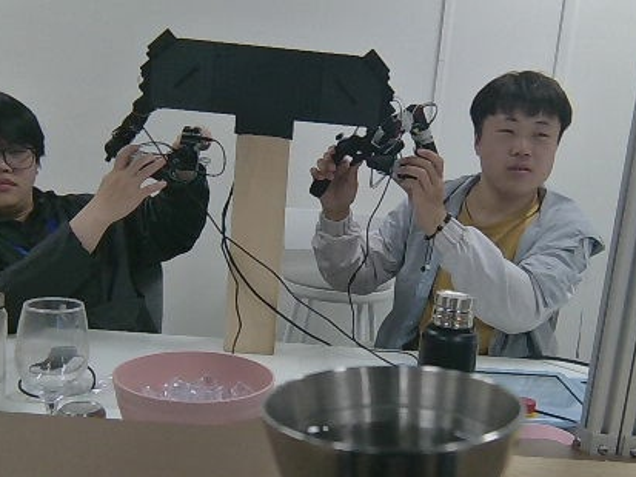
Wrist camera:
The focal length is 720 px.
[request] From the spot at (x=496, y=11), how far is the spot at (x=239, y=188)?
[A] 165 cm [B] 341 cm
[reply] A
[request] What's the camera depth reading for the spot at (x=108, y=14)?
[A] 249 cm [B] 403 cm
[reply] A
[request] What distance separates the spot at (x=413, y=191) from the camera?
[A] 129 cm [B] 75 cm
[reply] A
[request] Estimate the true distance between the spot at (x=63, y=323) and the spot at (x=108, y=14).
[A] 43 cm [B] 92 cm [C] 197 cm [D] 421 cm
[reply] C
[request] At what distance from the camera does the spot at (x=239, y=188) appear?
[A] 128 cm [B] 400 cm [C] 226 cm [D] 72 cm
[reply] A
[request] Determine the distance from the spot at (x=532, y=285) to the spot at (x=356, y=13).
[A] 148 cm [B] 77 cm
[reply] A
